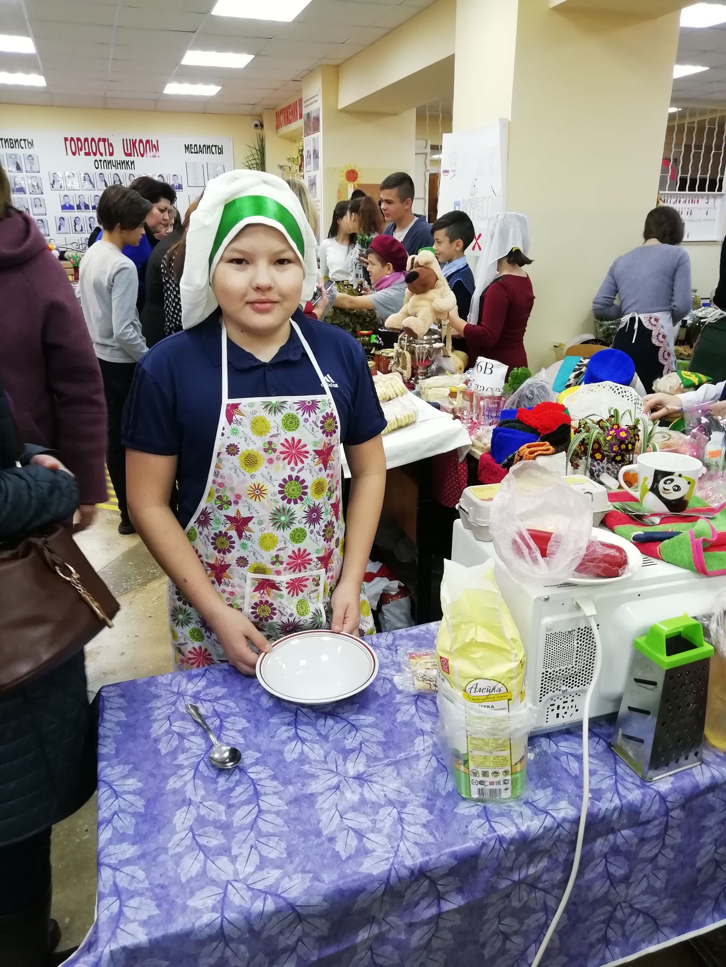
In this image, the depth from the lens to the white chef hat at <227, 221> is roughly 5.0 ft.
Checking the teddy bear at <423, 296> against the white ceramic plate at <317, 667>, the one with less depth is the white ceramic plate.
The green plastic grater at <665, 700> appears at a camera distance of 4.3 ft.
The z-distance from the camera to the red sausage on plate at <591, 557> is 4.5 ft.
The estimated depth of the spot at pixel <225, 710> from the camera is 4.8 ft.
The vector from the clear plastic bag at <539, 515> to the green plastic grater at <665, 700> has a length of 1.1 ft.
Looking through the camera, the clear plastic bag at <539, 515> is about 4.6 ft away.
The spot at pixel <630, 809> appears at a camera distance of 4.2 ft.
